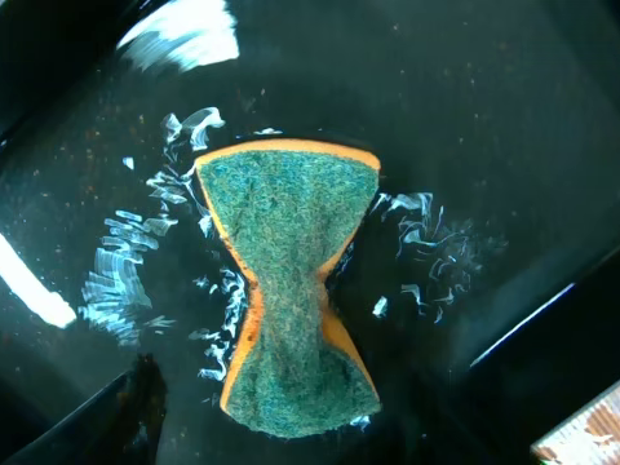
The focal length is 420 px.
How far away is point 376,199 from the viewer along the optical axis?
0.15 m

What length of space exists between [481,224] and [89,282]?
14.5 centimetres

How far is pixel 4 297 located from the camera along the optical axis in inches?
5.80

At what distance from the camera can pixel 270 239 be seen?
0.12 metres

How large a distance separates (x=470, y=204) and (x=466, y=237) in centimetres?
1.2

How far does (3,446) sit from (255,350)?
0.10m

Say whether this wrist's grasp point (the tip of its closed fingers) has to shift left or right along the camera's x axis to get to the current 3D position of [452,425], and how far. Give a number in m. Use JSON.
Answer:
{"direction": "right", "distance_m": 0.030}

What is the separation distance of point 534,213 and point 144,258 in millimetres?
144

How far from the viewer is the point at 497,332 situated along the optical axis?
0.536 feet

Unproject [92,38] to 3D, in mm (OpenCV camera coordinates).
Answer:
(-71, -64, 132)

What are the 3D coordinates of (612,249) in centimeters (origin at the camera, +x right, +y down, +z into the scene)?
(11.1, 0.6, 16.0)

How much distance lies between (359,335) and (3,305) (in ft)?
0.44

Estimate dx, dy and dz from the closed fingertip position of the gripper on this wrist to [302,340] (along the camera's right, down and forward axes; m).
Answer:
(0.005, -0.002, 0.029)

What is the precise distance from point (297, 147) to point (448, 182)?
2.52 inches

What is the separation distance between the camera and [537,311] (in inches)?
6.37

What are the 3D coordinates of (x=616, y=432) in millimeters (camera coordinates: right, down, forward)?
(127, 83, 181)

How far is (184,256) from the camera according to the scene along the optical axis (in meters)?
0.15

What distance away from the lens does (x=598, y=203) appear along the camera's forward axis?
0.521ft

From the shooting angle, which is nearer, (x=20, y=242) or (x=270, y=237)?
(x=270, y=237)

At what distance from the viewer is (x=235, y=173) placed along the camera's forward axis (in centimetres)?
11.8

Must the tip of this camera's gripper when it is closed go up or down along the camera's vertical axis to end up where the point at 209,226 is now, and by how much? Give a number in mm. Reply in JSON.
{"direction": "up", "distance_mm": 36}

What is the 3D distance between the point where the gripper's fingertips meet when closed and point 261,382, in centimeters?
3.8

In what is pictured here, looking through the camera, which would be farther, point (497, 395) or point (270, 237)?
point (497, 395)

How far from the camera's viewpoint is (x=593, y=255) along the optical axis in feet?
0.53

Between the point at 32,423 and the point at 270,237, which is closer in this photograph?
the point at 270,237
